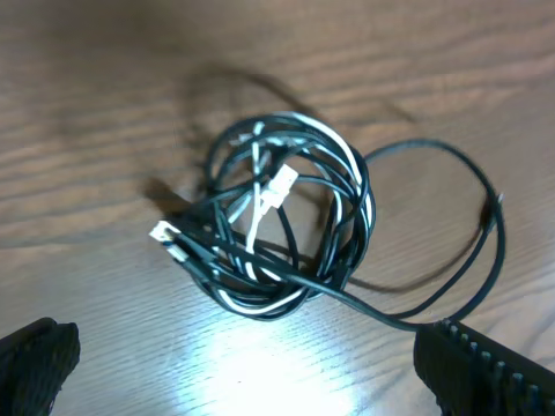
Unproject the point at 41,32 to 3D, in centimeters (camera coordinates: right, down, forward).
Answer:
(-14.9, -11.0, 22.4)

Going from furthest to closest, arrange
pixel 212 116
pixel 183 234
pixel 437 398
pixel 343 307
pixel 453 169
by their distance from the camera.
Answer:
pixel 453 169 > pixel 343 307 > pixel 212 116 > pixel 183 234 > pixel 437 398

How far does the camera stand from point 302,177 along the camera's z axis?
27.0 cm

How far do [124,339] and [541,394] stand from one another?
24.2 cm

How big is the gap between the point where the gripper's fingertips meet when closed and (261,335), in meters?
0.189

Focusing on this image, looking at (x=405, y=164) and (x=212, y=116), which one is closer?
(x=212, y=116)

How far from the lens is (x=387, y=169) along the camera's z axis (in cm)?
29.6

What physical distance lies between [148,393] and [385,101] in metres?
0.274

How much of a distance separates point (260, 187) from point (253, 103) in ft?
0.218

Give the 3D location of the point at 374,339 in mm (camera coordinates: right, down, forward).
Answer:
(75, 103, 301)

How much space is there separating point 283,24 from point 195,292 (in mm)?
200

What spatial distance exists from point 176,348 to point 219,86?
185mm

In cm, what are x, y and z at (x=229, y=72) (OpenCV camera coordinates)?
(-3.4, -9.4, 25.8)

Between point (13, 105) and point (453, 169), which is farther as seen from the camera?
point (453, 169)

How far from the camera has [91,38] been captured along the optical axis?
0.232 metres

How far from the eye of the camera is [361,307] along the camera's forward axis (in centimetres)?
27.4

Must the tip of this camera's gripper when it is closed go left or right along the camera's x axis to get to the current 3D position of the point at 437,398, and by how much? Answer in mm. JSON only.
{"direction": "right", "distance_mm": 46}

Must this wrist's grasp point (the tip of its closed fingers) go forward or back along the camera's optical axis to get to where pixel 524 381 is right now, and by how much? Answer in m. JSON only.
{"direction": "back", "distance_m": 0.027}

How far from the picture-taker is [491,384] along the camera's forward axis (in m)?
0.071

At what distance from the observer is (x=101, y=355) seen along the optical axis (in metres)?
0.243

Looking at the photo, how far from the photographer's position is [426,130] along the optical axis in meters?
0.304

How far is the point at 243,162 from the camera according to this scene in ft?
0.866

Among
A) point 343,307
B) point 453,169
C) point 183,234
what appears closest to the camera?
point 183,234

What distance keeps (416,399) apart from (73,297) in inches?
10.94

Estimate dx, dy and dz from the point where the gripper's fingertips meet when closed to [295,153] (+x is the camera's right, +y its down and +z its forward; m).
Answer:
(0.019, -0.068, 0.144)

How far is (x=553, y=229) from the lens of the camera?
34.4 centimetres

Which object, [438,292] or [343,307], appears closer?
[343,307]
